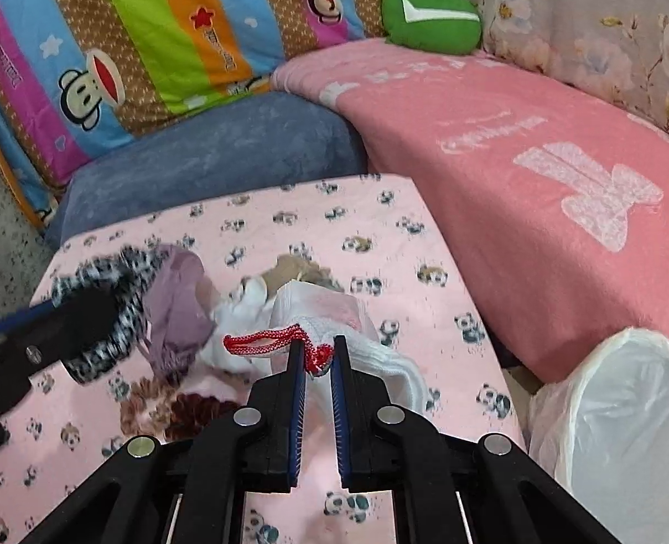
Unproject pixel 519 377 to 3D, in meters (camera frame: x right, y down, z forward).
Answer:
(0.312, 0.176, 0.499)

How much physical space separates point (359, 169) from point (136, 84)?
649 mm

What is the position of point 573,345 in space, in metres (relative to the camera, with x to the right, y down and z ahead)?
(0.313, 0.095, 0.362)

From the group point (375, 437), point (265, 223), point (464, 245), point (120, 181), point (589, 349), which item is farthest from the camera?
point (120, 181)

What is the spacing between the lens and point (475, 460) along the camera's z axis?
0.068 m

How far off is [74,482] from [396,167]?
2.241 feet

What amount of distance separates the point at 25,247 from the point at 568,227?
113.6 centimetres

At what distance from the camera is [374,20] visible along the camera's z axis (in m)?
0.953

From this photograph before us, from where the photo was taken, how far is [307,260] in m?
0.374

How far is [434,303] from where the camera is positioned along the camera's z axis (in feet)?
1.150

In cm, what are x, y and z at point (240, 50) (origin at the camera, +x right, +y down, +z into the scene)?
(-26.4, -63.9, 81.2)

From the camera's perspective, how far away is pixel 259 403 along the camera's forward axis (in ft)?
0.292

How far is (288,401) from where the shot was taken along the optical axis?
0.290 feet

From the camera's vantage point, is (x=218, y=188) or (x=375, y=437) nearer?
(x=375, y=437)

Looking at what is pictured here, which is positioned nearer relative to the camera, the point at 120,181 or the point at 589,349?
the point at 589,349

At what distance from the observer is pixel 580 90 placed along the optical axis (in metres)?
0.707

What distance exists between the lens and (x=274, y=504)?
0.229 metres

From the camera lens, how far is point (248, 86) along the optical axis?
0.927 meters

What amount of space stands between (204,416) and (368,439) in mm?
231

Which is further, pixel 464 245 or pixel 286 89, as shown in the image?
pixel 286 89

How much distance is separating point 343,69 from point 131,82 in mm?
581

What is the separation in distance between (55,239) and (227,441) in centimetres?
104.5

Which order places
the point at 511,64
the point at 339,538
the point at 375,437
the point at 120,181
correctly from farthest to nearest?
1. the point at 511,64
2. the point at 120,181
3. the point at 339,538
4. the point at 375,437
